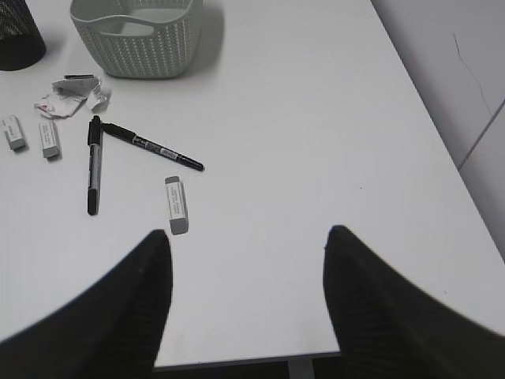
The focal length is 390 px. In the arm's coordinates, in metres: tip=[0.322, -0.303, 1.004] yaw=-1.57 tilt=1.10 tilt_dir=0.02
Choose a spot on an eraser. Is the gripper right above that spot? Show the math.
Eraser: at (13, 130)
Spot straight below the gripper: below the image
Offset right in the image ≈ -0.276 m
Offset up in the image ≈ 0.275 m
Image right, in the arm's axes = (cos(yaw), sin(yaw)) = (cos(-1.57), sin(-1.57)) = (0.001, -1.000)
Image up, in the arm's axes = (-sin(yaw), cos(yaw)) = (1.000, 0.001)
Move = offset right * image right + offset up * image up = -0.276 * (0.001, -1.000) + 0.275 * (1.000, 0.001) = (0.275, 0.276) m
Goal = tip + move = (0.322, -0.303) + (0.275, 0.276) = (0.597, -0.027) m
Length of the move = sqrt(0.275^2 + 0.276^2) = 0.390 m
Lined up (within 0.02 m)? 0.390 >= 0.02, so no
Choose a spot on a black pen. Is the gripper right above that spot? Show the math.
Black pen: at (111, 129)
Spot straight below the gripper: below the image
Offset right in the image ≈ -0.165 m
Offset up in the image ≈ 0.279 m
Image right, in the arm's axes = (cos(yaw), sin(yaw)) = (cos(-1.57), sin(-1.57)) = (0.001, -1.000)
Image up, in the arm's axes = (-sin(yaw), cos(yaw)) = (1.000, 0.001)
Move = offset right * image right + offset up * image up = -0.165 * (0.001, -1.000) + 0.279 * (1.000, 0.001) = (0.279, 0.165) m
Goal = tip + move = (0.322, -0.303) + (0.279, 0.165) = (0.601, -0.138) m
Length of the move = sqrt(0.279^2 + 0.165^2) = 0.324 m
Lined up (within 0.02 m)? 0.324 >= 0.02, so no
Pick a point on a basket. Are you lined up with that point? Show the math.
Basket: at (137, 39)
Spot straight below the gripper: below the image
Offset right in the image ≈ -0.131 m
Offset up in the image ≈ 0.364 m
Image right, in the arm's axes = (cos(yaw), sin(yaw)) = (cos(-1.57), sin(-1.57)) = (0.001, -1.000)
Image up, in the arm's axes = (-sin(yaw), cos(yaw)) = (1.000, 0.001)
Move = offset right * image right + offset up * image up = -0.131 * (0.001, -1.000) + 0.364 * (1.000, 0.001) = (0.364, 0.131) m
Goal = tip + move = (0.322, -0.303) + (0.364, 0.131) = (0.686, -0.172) m
Length of the move = sqrt(0.364^2 + 0.131^2) = 0.387 m
Lined up (within 0.02 m)? 0.387 >= 0.02, so no
